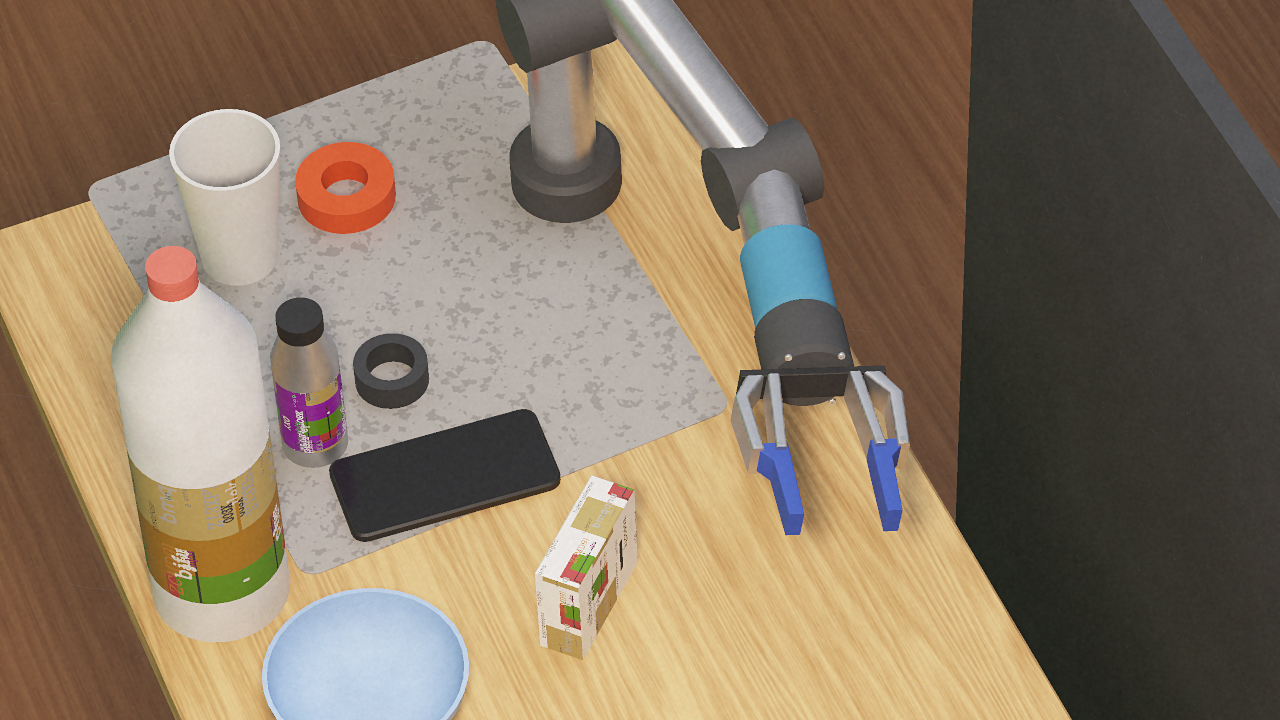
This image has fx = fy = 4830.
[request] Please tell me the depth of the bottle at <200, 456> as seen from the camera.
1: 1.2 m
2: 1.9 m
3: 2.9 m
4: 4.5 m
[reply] 3
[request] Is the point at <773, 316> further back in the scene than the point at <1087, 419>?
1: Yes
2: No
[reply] 2
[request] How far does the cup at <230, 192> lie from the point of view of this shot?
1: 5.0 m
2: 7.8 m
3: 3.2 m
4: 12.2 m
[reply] 3
